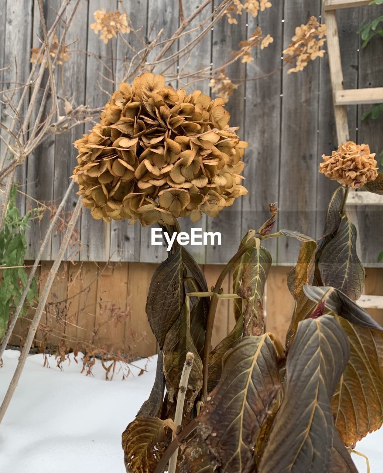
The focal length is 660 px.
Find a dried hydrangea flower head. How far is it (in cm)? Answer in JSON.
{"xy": [159, 156], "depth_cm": 74.0}
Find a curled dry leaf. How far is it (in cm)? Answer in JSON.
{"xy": [251, 286], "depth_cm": 70.8}
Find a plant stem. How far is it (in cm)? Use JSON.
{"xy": [213, 311], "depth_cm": 76.7}
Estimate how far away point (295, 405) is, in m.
0.593
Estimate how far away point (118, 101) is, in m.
0.778
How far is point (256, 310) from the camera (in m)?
0.701
